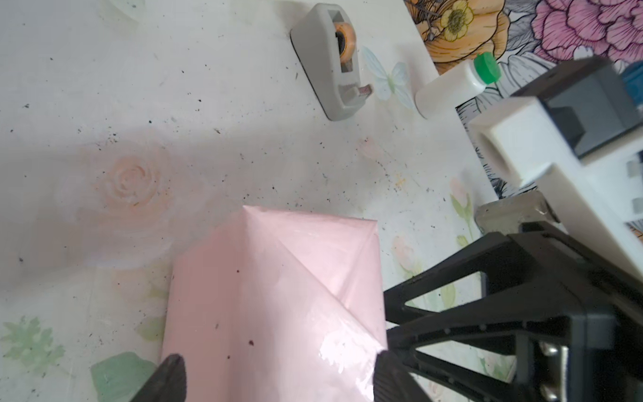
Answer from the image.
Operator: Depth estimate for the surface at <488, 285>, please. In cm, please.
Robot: 19.4 centimetres
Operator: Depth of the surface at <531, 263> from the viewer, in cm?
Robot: 17.0 centimetres
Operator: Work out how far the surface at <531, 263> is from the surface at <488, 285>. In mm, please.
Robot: 30 millimetres
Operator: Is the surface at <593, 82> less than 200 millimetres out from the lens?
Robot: yes
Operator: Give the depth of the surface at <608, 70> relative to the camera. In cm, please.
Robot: 13.1 centimetres
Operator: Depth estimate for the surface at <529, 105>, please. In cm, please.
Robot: 13.6 centimetres
